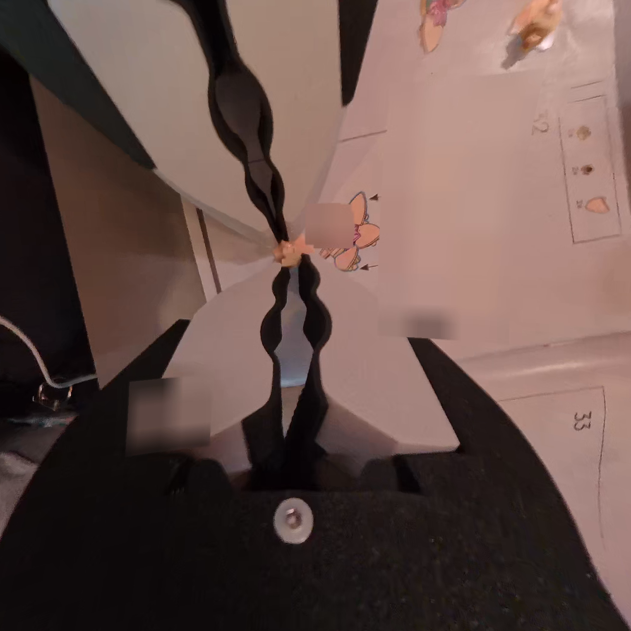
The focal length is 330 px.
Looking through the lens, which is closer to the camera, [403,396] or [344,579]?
[344,579]

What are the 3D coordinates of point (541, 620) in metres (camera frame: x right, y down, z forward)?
(0.027, 0.037, 0.046)

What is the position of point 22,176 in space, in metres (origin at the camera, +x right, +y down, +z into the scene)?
(-0.185, -0.089, 0.191)

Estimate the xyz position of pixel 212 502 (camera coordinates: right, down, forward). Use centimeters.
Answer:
(-1.6, 2.8, 5.3)

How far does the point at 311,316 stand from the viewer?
4.00 inches

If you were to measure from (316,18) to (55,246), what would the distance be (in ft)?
0.729

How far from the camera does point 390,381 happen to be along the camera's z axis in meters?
0.079

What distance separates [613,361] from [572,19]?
0.136 meters

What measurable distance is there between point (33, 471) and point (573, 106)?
359mm

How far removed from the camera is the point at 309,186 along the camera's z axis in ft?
0.361

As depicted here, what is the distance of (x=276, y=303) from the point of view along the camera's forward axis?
10.0 cm

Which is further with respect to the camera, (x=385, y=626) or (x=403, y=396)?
(x=403, y=396)

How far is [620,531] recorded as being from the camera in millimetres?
170

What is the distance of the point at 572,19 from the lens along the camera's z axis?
0.124 m

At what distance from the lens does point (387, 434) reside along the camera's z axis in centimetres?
6.8

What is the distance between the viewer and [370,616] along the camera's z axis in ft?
0.146

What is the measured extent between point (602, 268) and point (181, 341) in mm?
166

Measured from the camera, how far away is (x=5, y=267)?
0.194 metres

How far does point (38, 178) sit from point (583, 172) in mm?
293
